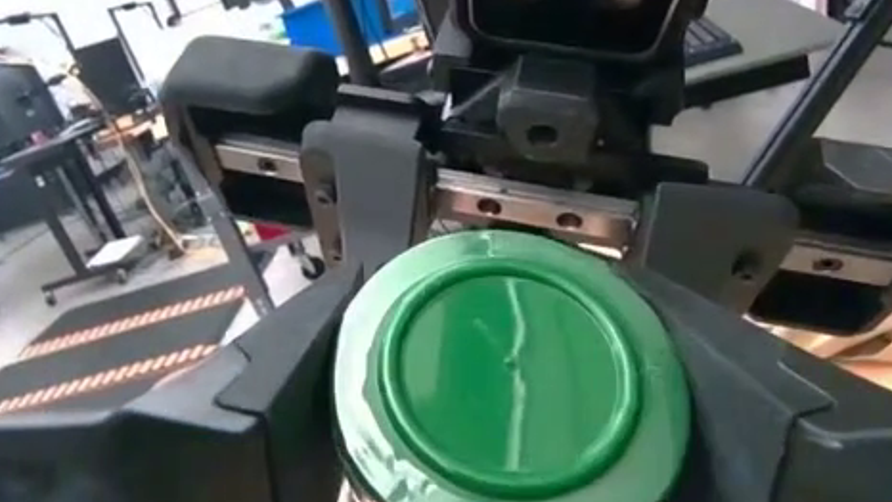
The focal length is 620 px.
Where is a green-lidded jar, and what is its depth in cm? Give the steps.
Position in the image: (512, 389)
Opposite edges: (334, 381), (684, 381)
Size in pixels = 684 - 334 = 350 px
Physical size ≈ 4.4 cm
Depth = focal length * physical size / size in pixels = 620 * 4.4 / 350 = 7.8 cm
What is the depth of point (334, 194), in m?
0.145
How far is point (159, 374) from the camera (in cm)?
265.6
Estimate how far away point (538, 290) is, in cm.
8.3
